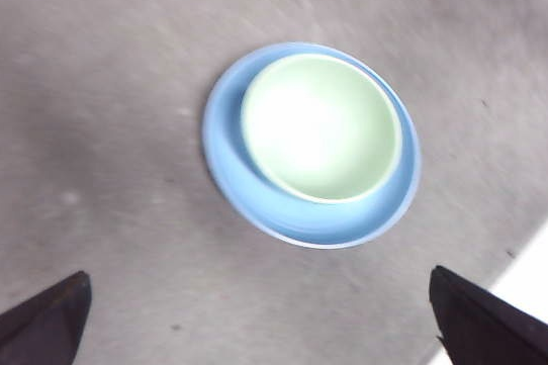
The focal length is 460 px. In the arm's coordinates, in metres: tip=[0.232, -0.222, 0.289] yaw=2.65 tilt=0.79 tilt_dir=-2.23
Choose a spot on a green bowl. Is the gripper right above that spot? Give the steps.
Green bowl: at (321, 125)
Going straight down, the gripper lands at: (209, 345)
Error right in the image ≈ 0.101 m
Error up in the image ≈ 0.201 m
Image right, in the arm's axes = (cos(yaw), sin(yaw)) = (cos(2.65), sin(2.65)) = (-0.882, 0.472)
Image up, in the arm's axes = (-sin(yaw), cos(yaw)) = (-0.472, -0.882)
Move = error right × image right + error up × image up = 0.101 × (-0.882, 0.472) + 0.201 × (-0.472, -0.882) = (-0.184, -0.130) m
New position = tip + move = (0.232, -0.222) + (-0.184, -0.130) = (0.048, -0.352) m
Distance to move = √((-0.184)² + (-0.130)²) = 0.225 m
Lined up (within 0.02 m)? 0.225 ≥ 0.02, so no
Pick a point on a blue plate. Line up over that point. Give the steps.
Blue plate: at (300, 221)
Going straight down, the gripper lands at: (209, 345)
Error right in the image ≈ 0.076 m
Error up in the image ≈ 0.102 m
Image right, in the arm's axes = (cos(yaw), sin(yaw)) = (cos(2.65), sin(2.65)) = (-0.882, 0.472)
Image up, in the arm's axes = (-sin(yaw), cos(yaw)) = (-0.472, -0.882)
Move = error right × image right + error up × image up = 0.076 × (-0.882, 0.472) + 0.102 × (-0.472, -0.882) = (-0.115, -0.054) m
New position = tip + move = (0.232, -0.222) + (-0.115, -0.054) = (0.117, -0.276) m
Distance to move = √((-0.115)² + (-0.054)²) = 0.127 m
Already lined up (within 0.02 m)? 0.127 ≥ 0.02, so no
